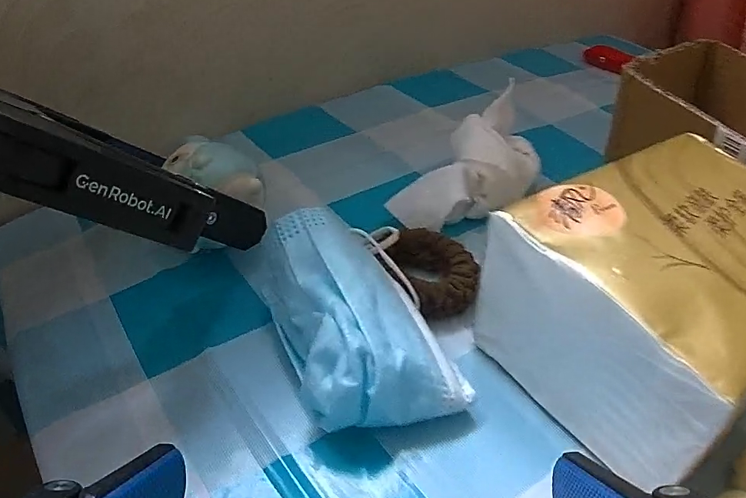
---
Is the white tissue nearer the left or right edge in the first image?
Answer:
Right.
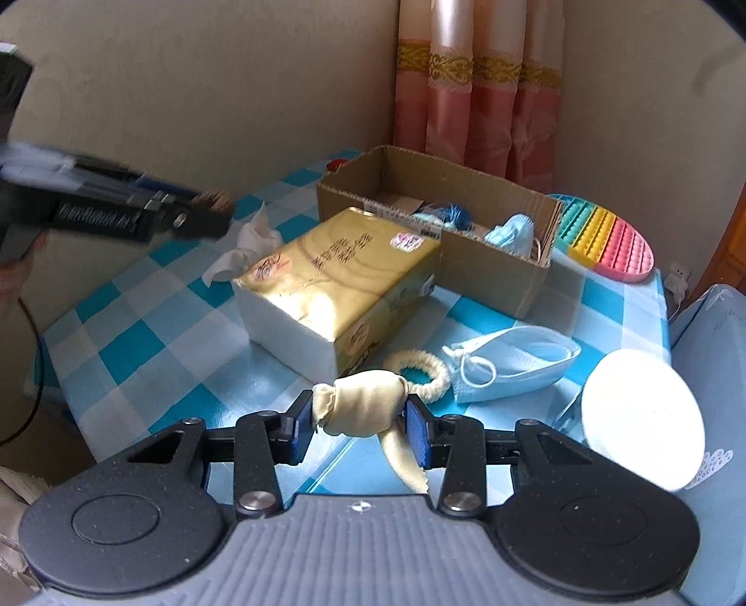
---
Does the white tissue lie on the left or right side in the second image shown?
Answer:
Left.
